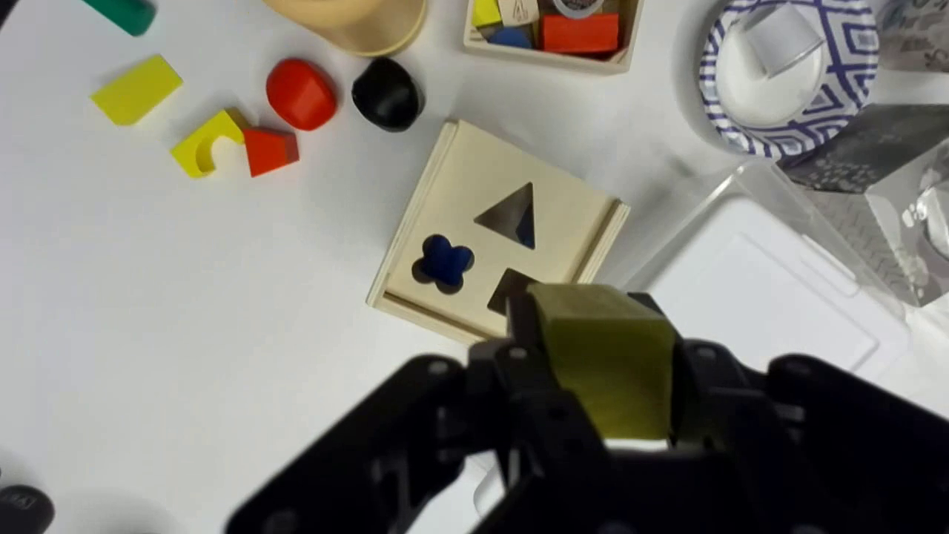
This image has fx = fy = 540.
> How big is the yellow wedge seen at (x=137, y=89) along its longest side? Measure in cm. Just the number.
6.7
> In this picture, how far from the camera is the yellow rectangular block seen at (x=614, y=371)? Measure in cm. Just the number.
13.3
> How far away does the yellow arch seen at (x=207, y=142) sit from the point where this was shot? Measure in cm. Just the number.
46.1
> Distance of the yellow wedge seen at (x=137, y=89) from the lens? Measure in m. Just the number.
0.455
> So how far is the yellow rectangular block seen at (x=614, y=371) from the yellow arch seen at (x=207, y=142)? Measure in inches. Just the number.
17.3
